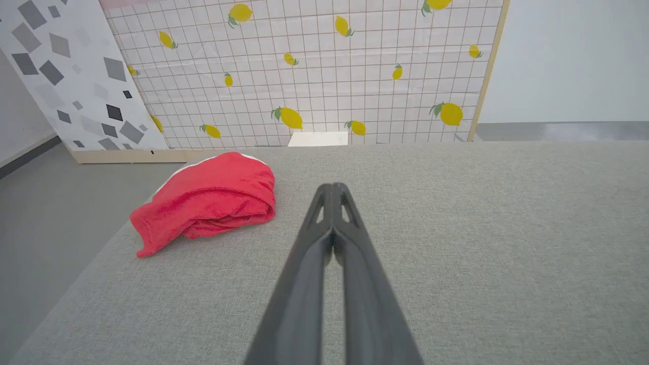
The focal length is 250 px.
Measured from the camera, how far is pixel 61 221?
894mm

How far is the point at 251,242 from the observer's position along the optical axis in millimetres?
278

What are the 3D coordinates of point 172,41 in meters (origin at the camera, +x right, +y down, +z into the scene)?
(-0.505, -0.440, 0.814)

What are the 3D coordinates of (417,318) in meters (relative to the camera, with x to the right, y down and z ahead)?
(0.077, 0.120, 0.200)

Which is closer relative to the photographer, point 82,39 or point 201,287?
point 201,287

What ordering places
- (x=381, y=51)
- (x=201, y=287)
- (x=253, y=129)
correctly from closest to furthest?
(x=201, y=287), (x=381, y=51), (x=253, y=129)

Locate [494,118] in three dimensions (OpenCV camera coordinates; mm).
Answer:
(740, -232, 1054)

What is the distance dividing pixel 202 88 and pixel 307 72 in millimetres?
397

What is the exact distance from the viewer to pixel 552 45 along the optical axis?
0.871m

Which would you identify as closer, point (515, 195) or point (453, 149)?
point (515, 195)

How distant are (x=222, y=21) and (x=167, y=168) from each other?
694 mm

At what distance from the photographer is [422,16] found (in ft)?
2.352

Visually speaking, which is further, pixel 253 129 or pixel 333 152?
pixel 253 129

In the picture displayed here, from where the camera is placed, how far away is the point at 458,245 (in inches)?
9.80

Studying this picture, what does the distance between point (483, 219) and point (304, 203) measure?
20.9cm

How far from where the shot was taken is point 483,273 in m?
0.223

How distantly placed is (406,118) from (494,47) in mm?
333

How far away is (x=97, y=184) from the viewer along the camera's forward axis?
1.068 m

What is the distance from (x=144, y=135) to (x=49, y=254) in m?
0.535

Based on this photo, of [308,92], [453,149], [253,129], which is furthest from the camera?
[253,129]

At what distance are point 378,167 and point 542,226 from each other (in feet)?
0.670

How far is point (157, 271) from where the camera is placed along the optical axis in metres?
0.262

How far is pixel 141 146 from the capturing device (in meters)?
1.095
